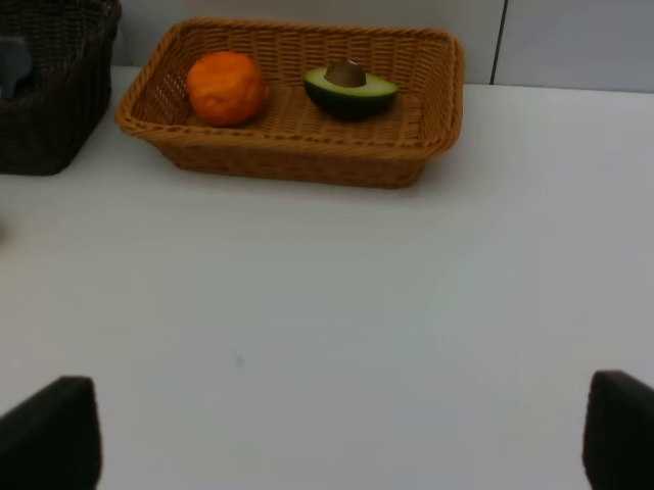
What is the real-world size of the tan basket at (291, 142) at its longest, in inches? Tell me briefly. Taking its longest dimension, the tan basket at (291, 142) measures about 11.6 in.
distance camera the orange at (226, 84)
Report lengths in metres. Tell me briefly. The estimated depth of the orange at (226, 84) from the camera is 0.563 m.
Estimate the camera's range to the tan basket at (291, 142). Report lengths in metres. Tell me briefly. Seen from the camera, the tan basket at (291, 142) lies at a depth of 0.497 m.
